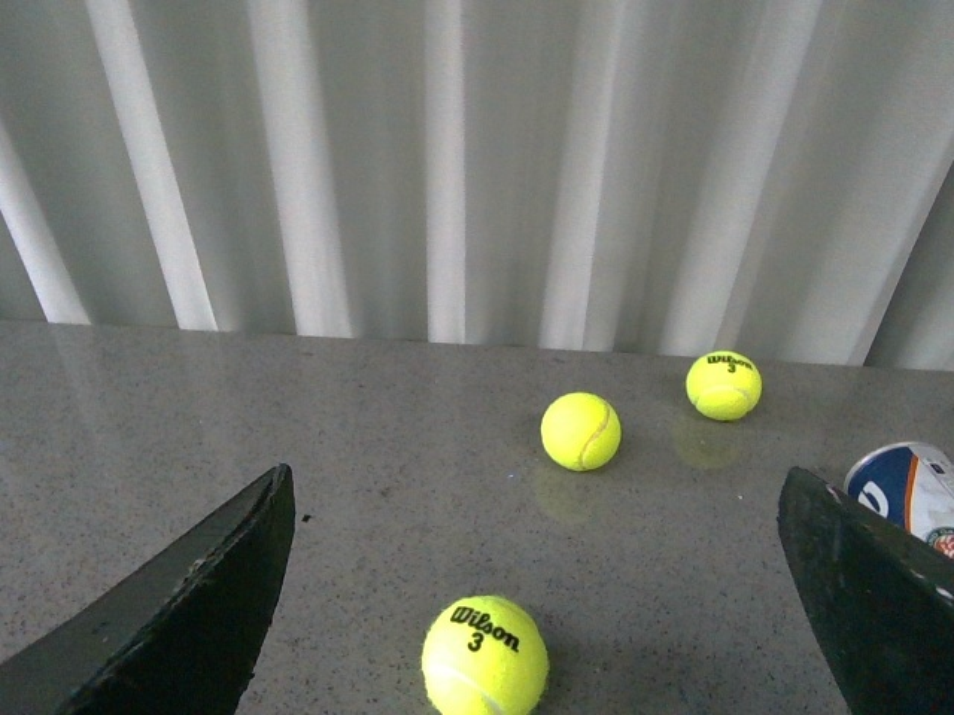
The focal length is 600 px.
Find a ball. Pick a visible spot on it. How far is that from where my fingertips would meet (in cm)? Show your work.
Where the fingertips would meet: pixel (528, 491), depth ≈ 10.2 cm
Ball: pixel (485, 663), depth ≈ 29.7 cm
Ahead = object depth − fingertip depth = 29.7 − 10.2 = 19.5 cm
Right of the fingertips ≈ -0.4 cm
Down from the fingertips ≈ 12.8 cm
Total distance = √(ahead² + right² + down²) = √(19.5² + (-0.4)² + 12.8²) = 23.3 cm
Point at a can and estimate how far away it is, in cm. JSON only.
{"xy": [902, 480], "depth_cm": 36.2}
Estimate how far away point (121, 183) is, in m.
0.634
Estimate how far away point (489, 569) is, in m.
0.414
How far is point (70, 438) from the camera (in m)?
0.523
